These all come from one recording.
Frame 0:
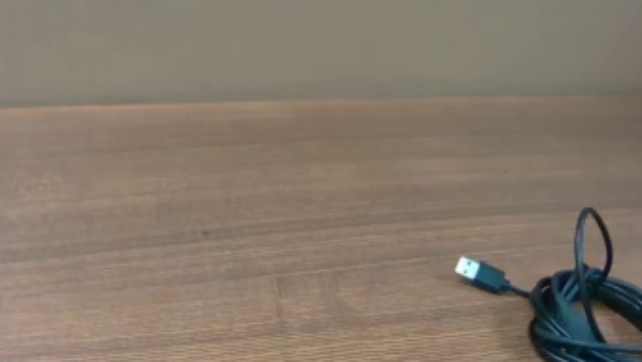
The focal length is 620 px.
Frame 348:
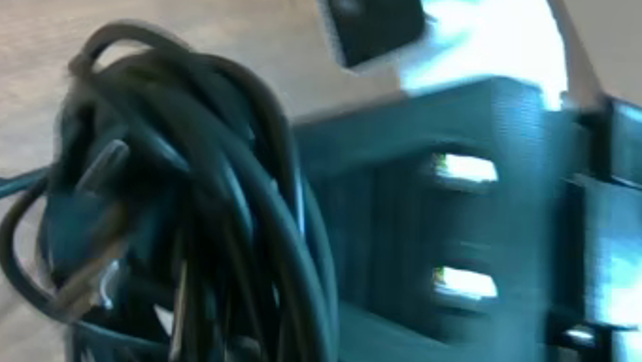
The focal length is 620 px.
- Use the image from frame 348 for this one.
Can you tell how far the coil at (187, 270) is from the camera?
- 9.6 cm
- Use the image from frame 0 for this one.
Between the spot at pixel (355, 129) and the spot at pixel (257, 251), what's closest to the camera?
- The spot at pixel (257, 251)
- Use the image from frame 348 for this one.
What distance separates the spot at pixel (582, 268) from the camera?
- 12.0 cm
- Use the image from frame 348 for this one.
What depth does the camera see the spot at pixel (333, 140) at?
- 10.8 cm
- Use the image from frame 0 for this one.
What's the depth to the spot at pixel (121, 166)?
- 49.6 cm
